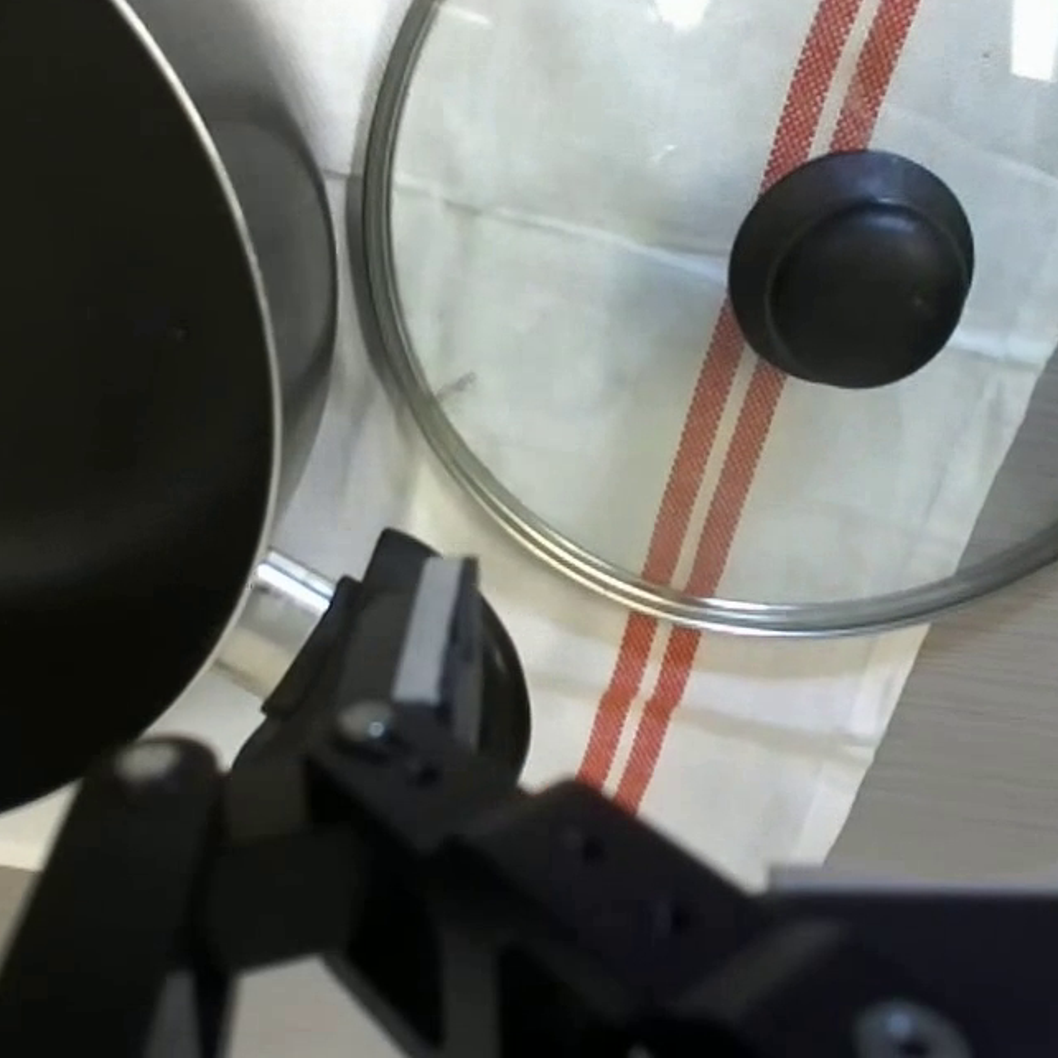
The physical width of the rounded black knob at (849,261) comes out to 6 cm.
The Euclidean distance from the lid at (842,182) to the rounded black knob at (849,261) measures 2 cm.
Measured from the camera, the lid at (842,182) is 28 cm away.
